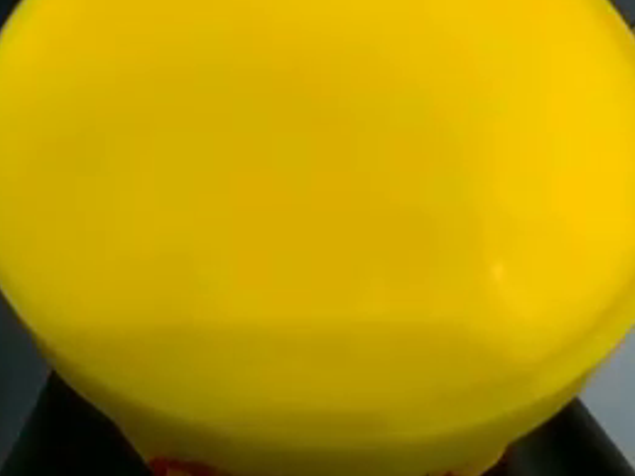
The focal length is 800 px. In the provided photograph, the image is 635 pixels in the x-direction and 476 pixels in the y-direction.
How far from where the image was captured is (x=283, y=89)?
0.071m

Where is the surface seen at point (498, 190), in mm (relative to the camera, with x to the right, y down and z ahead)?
(15, -4, 69)

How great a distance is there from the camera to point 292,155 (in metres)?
0.069

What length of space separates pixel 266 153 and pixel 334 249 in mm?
10

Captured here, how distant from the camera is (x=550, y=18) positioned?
78 millimetres

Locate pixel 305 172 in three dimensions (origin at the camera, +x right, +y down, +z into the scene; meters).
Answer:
(-0.001, -0.005, 0.068)

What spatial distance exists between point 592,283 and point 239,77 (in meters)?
0.034

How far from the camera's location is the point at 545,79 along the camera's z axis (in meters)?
0.075

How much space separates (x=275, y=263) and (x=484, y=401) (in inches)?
0.74

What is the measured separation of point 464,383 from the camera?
0.060m

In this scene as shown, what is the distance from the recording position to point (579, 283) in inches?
2.53

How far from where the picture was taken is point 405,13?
7.7cm

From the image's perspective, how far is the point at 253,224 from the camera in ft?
0.211

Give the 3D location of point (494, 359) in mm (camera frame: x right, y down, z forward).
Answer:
(13, 9, 62)

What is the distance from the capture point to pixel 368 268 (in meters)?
0.064
